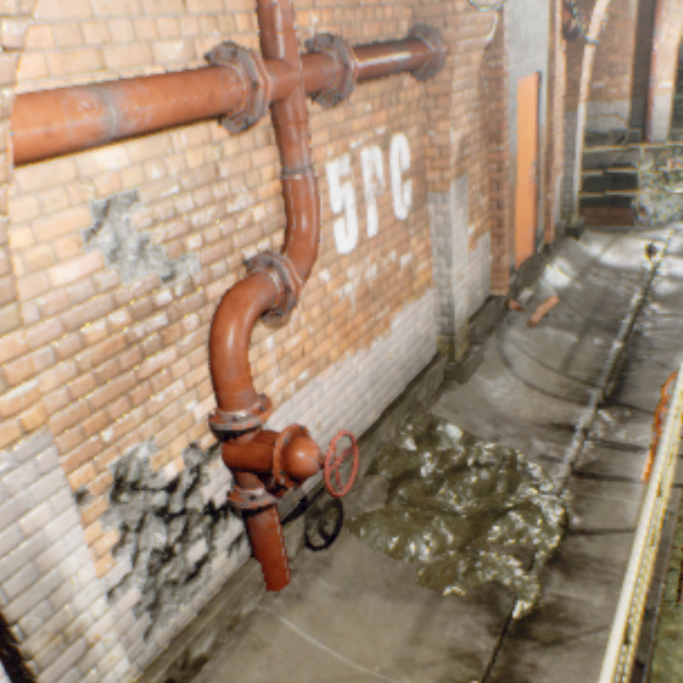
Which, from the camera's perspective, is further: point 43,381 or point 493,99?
point 493,99

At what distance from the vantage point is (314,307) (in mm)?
4895

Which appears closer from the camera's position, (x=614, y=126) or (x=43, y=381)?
(x=43, y=381)

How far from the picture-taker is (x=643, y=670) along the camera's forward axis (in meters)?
3.92

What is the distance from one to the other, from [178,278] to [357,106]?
2250 mm

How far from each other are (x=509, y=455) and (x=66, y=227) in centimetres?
382

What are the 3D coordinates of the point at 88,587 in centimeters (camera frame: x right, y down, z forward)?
(-107, 105, 290)

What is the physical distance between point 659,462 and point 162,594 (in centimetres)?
269

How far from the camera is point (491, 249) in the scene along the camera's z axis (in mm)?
8334

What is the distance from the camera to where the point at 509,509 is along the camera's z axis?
17.1ft

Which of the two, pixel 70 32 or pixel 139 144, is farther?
pixel 139 144

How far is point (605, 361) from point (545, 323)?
1046 millimetres

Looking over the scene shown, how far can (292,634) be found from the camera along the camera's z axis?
160 inches

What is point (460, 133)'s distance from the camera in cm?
647

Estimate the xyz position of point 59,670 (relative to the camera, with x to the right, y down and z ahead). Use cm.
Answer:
(-117, 136, 276)

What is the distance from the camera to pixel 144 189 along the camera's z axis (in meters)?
3.46

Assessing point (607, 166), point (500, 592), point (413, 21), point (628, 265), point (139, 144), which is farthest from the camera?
point (607, 166)

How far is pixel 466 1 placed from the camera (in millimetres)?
5701

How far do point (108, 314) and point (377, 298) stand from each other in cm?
284

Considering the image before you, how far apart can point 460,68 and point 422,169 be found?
78cm

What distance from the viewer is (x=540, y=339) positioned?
8.29 meters

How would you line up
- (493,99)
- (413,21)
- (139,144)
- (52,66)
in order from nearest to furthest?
(52,66) → (139,144) → (413,21) → (493,99)

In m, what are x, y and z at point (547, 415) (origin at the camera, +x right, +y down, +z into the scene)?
(1.96, 0.75, 6.78)
